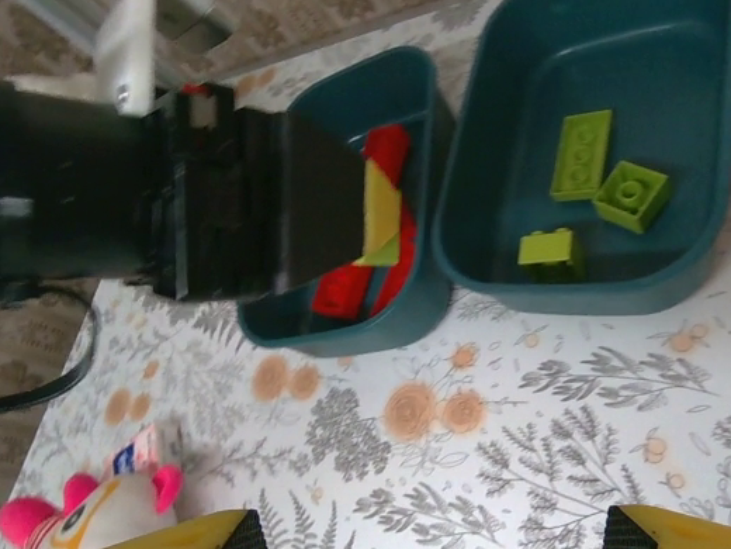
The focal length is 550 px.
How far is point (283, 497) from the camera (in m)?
0.411
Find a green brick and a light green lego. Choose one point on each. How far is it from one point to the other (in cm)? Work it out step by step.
Green brick: at (636, 193), depth ≈ 33.4 cm
Light green lego: at (579, 155), depth ≈ 37.3 cm
Offset across the image ≈ 4.2 cm
Depth offset = 37.3 − 33.4 = 3.9 cm
Distance = √(offset across the image² + depth offset²) = √(4.2² + 3.9²) = 5.7 cm
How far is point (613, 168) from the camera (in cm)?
36.6
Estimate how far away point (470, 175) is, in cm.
36.7
